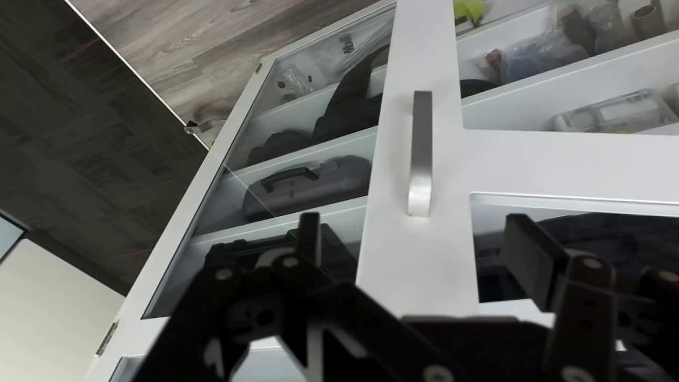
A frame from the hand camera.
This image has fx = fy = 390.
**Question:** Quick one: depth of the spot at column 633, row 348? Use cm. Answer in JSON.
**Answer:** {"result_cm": 11.7}

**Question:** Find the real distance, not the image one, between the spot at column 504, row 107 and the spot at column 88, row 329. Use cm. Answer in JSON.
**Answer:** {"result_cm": 332.6}

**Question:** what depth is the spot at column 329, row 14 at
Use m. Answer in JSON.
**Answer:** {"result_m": 1.369}

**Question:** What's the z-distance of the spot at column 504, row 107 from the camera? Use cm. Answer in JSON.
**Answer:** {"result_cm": 72.6}

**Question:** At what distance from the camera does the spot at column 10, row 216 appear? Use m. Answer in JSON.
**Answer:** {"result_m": 2.889}

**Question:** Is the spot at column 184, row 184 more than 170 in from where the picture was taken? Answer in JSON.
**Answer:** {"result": false}

